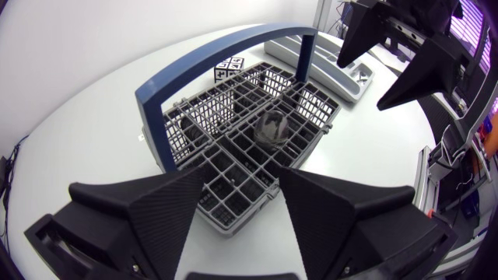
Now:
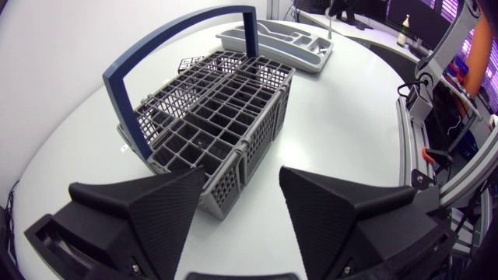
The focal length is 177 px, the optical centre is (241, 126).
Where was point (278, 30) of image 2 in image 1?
[323, 45]
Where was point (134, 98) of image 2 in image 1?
hidden
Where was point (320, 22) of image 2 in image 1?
hidden
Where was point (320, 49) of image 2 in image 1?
[360, 76]
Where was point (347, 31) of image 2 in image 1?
[388, 60]
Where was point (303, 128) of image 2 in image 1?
[328, 161]
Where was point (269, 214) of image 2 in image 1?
[276, 240]
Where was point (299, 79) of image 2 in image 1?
hidden
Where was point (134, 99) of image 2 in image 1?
hidden
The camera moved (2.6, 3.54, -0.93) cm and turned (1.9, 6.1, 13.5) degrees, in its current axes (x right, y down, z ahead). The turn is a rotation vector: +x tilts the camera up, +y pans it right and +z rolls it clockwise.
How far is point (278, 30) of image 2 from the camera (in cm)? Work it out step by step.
Match in image 1: (323, 45)
Lens distortion: too large to triangulate
Estimated depth ≈ 66.5 cm
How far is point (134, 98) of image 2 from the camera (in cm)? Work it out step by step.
Match in image 1: hidden, so can't triangulate
Estimated depth ≈ 41.5 cm
